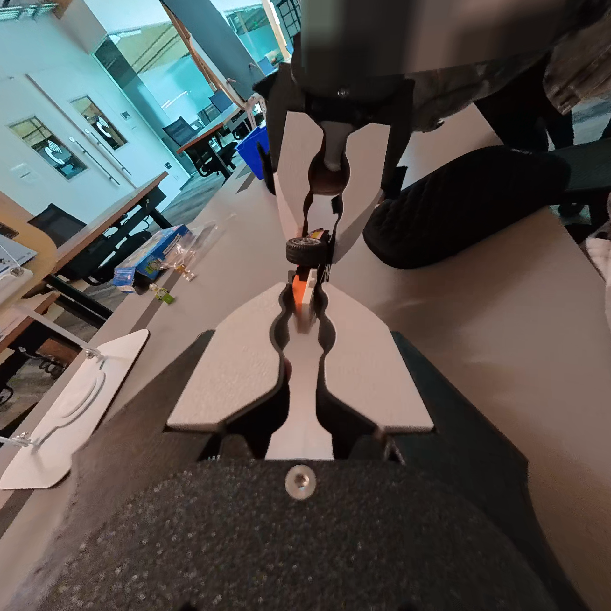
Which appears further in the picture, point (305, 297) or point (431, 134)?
point (431, 134)

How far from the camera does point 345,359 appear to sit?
0.082m

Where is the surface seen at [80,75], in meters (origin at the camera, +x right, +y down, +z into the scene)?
(-3.814, -3.895, 4.343)

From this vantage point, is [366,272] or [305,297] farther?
[366,272]

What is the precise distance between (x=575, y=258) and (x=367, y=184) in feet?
0.550

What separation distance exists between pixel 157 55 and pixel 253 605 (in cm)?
741.6

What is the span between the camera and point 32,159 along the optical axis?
3629mm

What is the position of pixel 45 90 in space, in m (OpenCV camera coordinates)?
(-3.943, -3.258, 3.886)

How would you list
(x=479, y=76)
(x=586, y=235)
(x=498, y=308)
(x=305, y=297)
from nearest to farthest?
(x=305, y=297) → (x=498, y=308) → (x=479, y=76) → (x=586, y=235)

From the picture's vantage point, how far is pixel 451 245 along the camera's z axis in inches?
9.36

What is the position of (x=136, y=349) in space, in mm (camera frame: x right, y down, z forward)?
(-272, 70, 411)

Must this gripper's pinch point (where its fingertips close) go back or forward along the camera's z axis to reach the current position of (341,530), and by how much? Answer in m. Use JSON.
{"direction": "back", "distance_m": 0.101}

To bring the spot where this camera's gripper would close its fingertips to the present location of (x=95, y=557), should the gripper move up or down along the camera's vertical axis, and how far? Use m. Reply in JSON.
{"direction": "down", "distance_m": 0.048}

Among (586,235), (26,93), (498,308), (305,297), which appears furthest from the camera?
(26,93)

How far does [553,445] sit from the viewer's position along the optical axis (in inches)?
5.29

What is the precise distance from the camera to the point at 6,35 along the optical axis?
11.731 feet

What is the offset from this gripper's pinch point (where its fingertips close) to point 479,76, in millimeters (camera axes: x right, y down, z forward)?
(154, -192, 82)

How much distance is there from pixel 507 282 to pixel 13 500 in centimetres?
58.6

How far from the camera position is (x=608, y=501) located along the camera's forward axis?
11.5cm

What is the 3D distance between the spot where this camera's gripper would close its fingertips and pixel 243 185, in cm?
79.8

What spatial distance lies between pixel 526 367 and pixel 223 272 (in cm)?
42.0

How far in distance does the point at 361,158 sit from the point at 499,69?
0.609ft

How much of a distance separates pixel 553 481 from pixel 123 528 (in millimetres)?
181

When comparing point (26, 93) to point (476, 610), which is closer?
point (476, 610)

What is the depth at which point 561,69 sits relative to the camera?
22.36 inches

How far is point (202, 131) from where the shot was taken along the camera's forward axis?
3.049 metres

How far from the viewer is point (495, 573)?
0.129ft
